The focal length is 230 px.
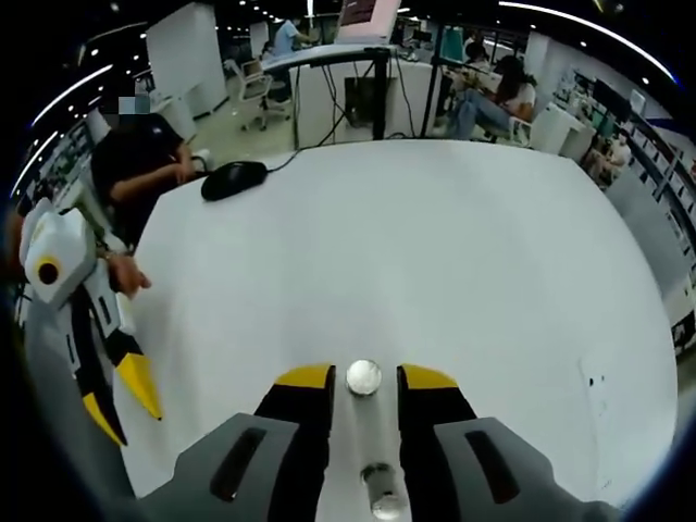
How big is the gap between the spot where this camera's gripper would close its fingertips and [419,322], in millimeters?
87

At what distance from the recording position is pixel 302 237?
0.248 m

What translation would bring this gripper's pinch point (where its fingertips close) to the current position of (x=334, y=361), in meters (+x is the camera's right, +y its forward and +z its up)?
(-0.023, 0.051, -0.016)

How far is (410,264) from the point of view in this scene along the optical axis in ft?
0.753

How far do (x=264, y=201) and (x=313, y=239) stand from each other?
103 millimetres

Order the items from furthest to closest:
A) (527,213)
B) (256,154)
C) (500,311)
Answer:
1. (256,154)
2. (527,213)
3. (500,311)

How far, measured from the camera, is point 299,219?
0.264m

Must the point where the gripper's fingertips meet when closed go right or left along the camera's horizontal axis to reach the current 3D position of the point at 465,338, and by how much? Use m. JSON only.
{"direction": "right", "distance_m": 0.094}

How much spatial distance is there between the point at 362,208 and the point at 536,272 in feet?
0.772

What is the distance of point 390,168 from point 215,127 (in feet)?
10.789

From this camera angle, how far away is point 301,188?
29.6 cm

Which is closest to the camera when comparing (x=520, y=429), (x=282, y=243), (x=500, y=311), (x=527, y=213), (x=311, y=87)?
(x=520, y=429)

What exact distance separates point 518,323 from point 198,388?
1.044 feet

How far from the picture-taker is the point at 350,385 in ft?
0.363

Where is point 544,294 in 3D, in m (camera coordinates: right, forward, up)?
(0.222, 0.207, -0.034)

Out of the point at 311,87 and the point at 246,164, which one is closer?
the point at 246,164

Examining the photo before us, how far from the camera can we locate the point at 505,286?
8.45 inches

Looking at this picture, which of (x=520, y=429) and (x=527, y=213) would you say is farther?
(x=527, y=213)

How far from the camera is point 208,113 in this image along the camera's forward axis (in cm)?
262.9

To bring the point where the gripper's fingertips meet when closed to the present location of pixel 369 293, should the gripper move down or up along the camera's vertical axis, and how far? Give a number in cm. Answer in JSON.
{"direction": "up", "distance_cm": 3.7}

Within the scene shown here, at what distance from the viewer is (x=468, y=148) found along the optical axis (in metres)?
0.383

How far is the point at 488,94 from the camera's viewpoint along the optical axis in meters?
1.173

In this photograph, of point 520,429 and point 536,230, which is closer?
point 520,429

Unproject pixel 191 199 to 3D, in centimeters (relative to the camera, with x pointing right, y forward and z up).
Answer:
(-27.3, 29.7, 10.9)

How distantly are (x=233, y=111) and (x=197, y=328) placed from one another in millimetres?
3901

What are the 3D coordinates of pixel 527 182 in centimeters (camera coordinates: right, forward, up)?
(33.0, 33.6, 16.2)

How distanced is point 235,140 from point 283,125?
1.800ft
